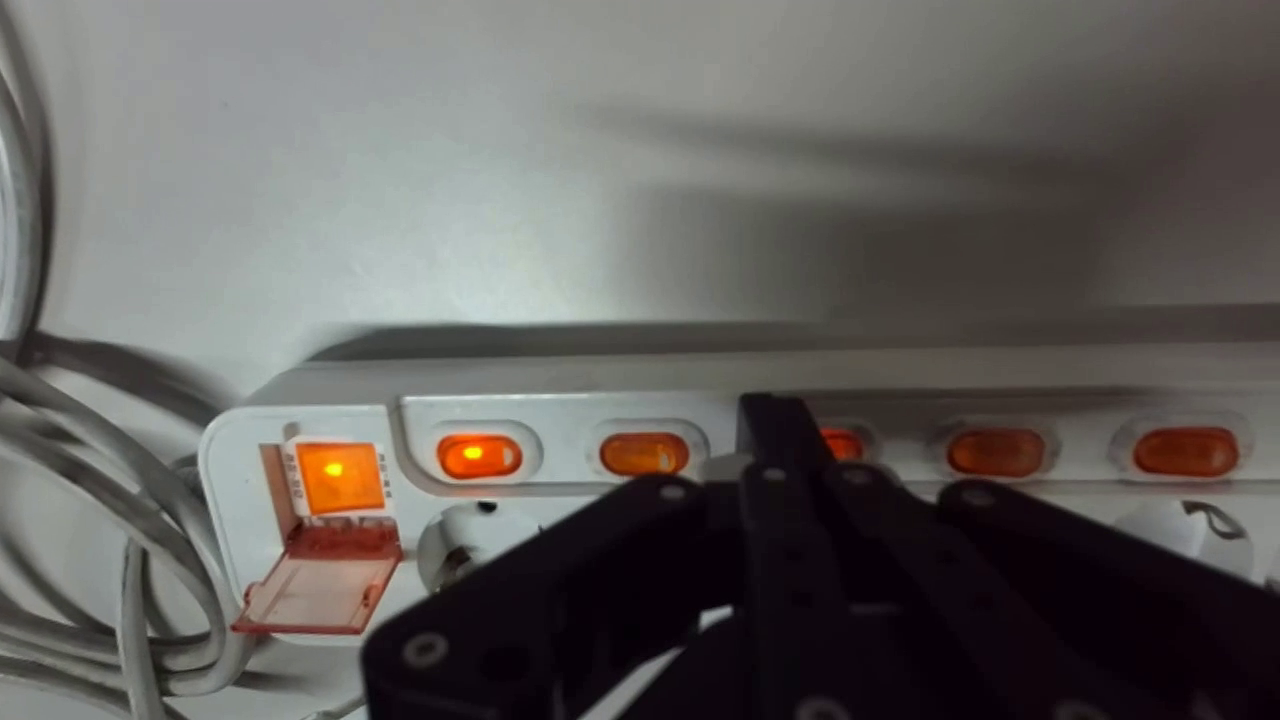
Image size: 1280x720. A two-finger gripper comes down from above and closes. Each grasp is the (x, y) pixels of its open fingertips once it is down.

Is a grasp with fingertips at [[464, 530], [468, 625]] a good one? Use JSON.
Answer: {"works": false, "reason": "misses"}

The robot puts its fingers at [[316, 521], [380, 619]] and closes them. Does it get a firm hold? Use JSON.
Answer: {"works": true}

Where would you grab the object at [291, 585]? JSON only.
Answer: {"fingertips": [[332, 488], [340, 658]]}

